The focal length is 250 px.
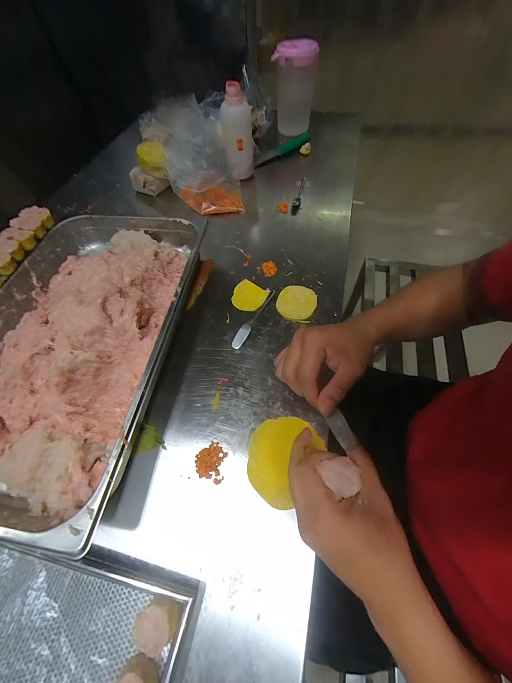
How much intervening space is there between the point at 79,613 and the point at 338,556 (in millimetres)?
298

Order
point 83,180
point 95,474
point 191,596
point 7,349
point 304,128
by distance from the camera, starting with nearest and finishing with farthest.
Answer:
point 191,596 → point 95,474 → point 7,349 → point 83,180 → point 304,128

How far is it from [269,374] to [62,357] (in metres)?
0.286

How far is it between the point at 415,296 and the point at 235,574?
0.408 metres

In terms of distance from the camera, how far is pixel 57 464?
317mm

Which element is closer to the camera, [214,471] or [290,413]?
[214,471]

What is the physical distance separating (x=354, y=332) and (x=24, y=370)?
1.418ft

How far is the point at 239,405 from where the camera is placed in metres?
0.380

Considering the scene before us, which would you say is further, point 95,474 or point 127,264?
point 127,264

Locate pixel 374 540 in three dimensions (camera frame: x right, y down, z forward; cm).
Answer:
(9.2, 15.3, 19.5)

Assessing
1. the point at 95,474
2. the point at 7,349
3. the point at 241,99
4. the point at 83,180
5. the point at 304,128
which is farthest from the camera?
the point at 304,128

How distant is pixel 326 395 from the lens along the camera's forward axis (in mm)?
247

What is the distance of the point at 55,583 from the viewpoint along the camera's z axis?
0.286m

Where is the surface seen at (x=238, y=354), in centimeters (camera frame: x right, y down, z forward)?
(-3.0, 2.1, 42.3)

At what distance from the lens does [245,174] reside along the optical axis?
0.714 m

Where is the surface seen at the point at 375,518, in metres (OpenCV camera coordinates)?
(0.097, 0.144, 0.205)

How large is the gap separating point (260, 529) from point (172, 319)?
0.988 feet

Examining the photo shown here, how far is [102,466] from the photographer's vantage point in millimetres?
326

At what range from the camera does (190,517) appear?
12.44 inches

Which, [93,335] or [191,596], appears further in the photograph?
[93,335]

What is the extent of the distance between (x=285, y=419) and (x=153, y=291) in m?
0.309

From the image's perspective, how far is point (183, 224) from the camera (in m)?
0.501

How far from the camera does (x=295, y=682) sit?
24.4cm
